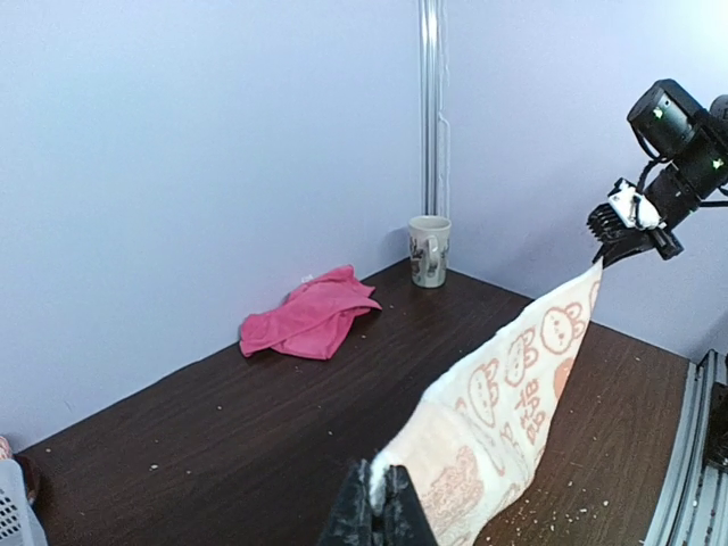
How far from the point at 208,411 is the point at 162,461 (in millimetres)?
110

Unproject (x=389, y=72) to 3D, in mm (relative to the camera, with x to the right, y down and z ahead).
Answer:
(34, -458, 740)

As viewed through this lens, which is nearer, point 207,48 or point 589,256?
point 207,48

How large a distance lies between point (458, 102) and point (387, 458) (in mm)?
865

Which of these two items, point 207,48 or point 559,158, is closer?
point 207,48

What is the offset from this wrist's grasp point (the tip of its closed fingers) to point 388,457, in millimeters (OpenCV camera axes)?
(3, -7, 1)

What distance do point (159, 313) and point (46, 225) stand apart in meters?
0.233

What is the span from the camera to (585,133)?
0.619 m

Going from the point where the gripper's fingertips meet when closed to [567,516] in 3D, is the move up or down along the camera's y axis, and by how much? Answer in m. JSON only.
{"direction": "down", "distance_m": 0.212}

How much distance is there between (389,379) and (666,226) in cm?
43.8

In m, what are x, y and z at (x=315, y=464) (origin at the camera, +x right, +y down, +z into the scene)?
(-0.073, 0.226, 0.441)

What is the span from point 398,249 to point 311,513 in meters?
0.673

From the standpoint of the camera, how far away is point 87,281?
45.2cm

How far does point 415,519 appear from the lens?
0.217 feet

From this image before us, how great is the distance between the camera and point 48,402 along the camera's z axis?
433 mm

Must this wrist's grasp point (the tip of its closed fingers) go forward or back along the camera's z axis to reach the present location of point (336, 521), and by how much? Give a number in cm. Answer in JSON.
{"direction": "back", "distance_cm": 2.7}

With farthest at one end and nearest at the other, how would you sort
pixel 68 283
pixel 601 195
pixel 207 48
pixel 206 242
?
pixel 601 195 > pixel 206 242 > pixel 207 48 > pixel 68 283

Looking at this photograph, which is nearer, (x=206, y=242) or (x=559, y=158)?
(x=206, y=242)

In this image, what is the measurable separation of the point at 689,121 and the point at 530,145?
468 millimetres

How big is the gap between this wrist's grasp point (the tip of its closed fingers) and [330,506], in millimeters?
360

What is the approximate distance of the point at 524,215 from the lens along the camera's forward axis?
30.82 inches

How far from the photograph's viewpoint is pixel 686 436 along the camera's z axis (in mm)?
401

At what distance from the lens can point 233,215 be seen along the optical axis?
0.604m

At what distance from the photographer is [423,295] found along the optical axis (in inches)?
31.69

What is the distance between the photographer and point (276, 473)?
427 millimetres

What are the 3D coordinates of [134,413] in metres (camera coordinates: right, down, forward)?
(-0.381, 0.205, 0.505)

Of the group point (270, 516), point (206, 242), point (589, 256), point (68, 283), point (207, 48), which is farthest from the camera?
point (589, 256)
